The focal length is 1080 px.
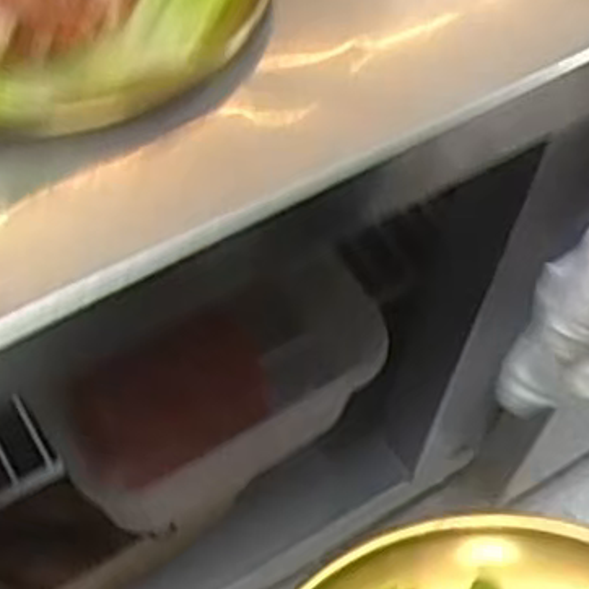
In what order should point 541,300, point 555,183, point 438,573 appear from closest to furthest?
point 438,573 < point 541,300 < point 555,183

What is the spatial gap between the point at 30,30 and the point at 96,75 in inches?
1.03

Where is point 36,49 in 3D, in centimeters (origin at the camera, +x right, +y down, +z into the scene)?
(-8.6, -8.2, 35.3)

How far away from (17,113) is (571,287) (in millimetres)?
217

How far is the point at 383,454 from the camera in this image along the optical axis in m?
0.96

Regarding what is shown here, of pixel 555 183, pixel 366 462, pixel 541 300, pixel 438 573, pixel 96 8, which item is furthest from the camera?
pixel 366 462

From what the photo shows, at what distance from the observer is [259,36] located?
0.40 meters

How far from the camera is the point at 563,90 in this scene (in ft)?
1.34

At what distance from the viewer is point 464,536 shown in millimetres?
331

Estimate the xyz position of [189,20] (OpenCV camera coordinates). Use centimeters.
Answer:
(-3.8, -9.8, 38.1)

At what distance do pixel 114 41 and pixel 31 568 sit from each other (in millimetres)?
637

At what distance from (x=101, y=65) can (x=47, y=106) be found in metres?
0.03

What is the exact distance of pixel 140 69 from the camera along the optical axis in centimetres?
35.8

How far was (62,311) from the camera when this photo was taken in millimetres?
327

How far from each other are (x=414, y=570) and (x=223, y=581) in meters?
0.65

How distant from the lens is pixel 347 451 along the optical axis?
94.2cm

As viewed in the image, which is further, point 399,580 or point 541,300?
point 541,300

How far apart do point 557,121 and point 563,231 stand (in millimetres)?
224

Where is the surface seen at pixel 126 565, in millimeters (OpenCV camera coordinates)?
(-131, 210, 846)

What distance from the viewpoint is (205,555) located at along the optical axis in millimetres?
929

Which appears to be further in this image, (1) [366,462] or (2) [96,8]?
(1) [366,462]

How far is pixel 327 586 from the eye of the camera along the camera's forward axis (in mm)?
327

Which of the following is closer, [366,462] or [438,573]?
[438,573]
